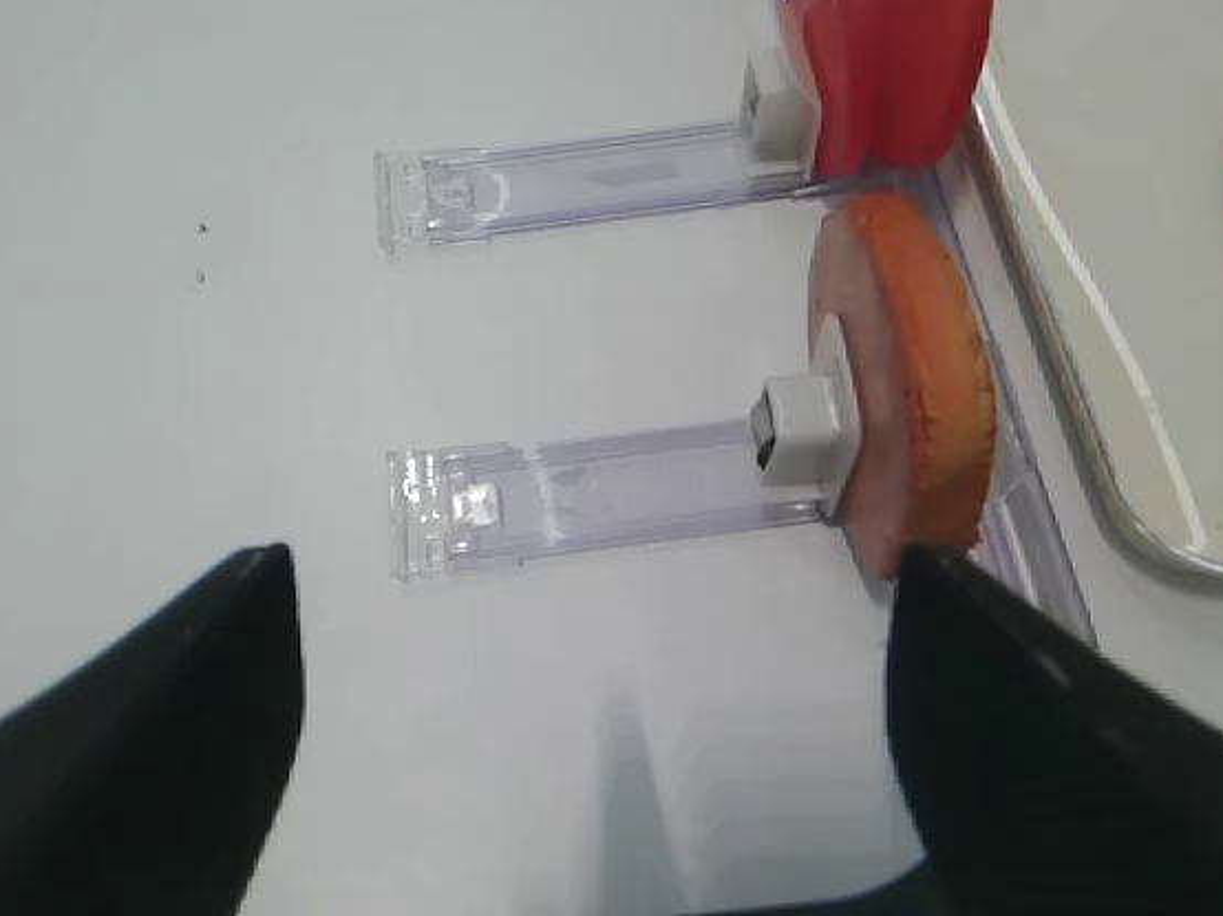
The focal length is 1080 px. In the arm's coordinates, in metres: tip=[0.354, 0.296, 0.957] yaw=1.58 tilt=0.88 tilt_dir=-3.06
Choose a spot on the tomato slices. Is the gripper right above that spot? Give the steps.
Tomato slices: at (892, 36)
Where the gripper would land: (651, 786)
Gap right in the picture ≈ 0.080 m
Gap up in the picture ≈ 0.195 m
Picture right, in the arm's axes = (cos(yaw), sin(yaw)) = (cos(1.58), sin(1.58)) = (-0.009, 1.000)
Picture up, in the arm's axes = (-sin(yaw), cos(yaw)) = (-1.000, -0.009)
Move = gap right × picture right + gap up × picture up = 0.080 × (-0.009, 1.000) + 0.195 × (-1.000, -0.009) = (-0.196, 0.078) m
New position = tip + move = (0.354, 0.296) + (-0.196, 0.078) = (0.158, 0.374) m
Length of the move = √((-0.196)² + 0.078²) = 0.211 m
Lined up (within 0.02 m)? 0.211 ≥ 0.02, so no
